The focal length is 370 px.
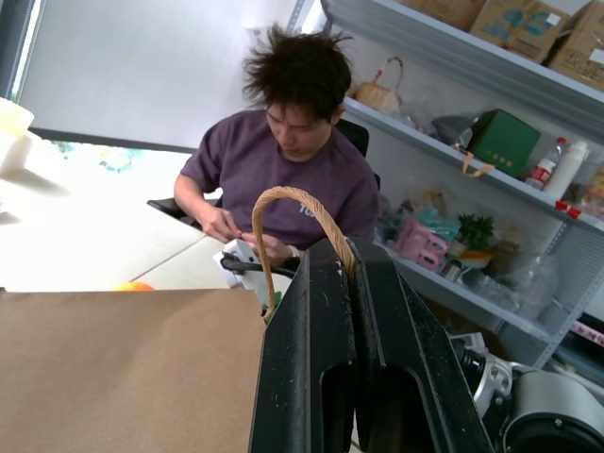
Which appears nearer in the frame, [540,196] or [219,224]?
[219,224]

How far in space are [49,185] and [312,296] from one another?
2.221 ft

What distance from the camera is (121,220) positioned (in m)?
0.610

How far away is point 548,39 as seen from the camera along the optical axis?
1.313 metres

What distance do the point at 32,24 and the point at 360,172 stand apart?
0.803 m

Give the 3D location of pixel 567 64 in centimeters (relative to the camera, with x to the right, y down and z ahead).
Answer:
(91.9, -56.4, 129.0)

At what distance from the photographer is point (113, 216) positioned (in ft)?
1.993

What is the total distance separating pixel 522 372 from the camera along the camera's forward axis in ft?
0.991

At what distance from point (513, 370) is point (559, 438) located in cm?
6.0

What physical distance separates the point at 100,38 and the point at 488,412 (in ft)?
3.630

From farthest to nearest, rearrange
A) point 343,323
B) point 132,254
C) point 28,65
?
point 28,65, point 132,254, point 343,323

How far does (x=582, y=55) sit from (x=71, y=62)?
158.6cm

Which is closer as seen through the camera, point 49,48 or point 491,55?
point 49,48

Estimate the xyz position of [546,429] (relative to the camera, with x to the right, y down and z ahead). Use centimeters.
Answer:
(16.5, 13.9, 25.0)

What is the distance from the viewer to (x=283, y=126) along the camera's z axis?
84.0 cm

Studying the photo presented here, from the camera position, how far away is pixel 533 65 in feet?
4.127

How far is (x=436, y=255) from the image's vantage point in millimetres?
1545

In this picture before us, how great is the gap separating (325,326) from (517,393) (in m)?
0.295

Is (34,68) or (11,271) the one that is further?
(34,68)

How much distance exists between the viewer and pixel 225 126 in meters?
0.985

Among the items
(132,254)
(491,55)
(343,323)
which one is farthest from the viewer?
(491,55)

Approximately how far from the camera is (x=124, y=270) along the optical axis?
49.0 centimetres

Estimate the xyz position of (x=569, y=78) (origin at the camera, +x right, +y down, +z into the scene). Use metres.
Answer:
(0.894, -0.497, 1.246)
